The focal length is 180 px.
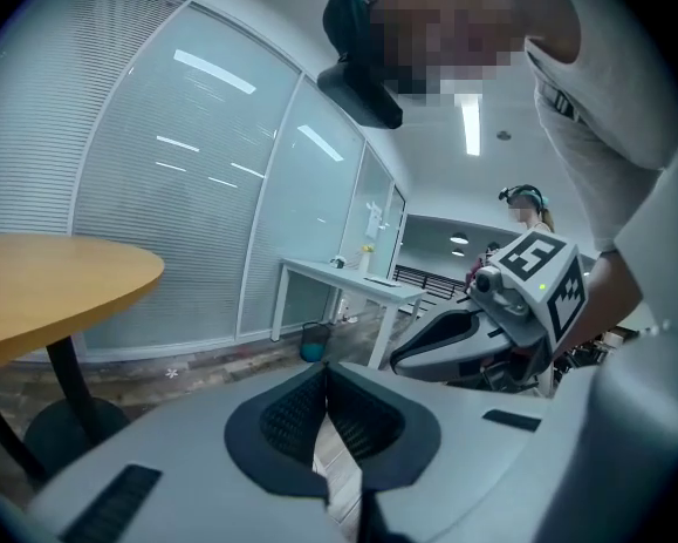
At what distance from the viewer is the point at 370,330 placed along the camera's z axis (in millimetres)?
2253

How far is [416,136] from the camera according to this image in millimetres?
2823

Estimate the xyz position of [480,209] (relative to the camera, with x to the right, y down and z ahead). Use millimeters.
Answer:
(2743, -1217, 2887)

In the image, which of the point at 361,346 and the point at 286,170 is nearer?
the point at 286,170

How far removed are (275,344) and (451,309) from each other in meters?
1.527

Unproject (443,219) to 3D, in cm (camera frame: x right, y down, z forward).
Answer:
(213.4, -106.4, 333.2)

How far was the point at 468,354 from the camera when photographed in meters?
0.120

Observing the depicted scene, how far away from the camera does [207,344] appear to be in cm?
103.3

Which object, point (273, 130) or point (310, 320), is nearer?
point (273, 130)

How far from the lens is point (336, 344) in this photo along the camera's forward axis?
168.6 cm

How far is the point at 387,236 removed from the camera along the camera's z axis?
3.133 metres

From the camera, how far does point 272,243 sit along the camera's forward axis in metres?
1.313

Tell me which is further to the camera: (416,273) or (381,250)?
(416,273)

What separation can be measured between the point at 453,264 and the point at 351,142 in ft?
19.616

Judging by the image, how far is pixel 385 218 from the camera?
2872mm

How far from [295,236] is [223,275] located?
674mm

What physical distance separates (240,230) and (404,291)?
46.47 inches

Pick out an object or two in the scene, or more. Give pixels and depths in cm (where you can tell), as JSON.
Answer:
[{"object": "glass wall", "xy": [186, 205]}, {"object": "bin", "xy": [315, 344], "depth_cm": 133.9}, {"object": "white desk", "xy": [349, 280], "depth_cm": 104.8}]
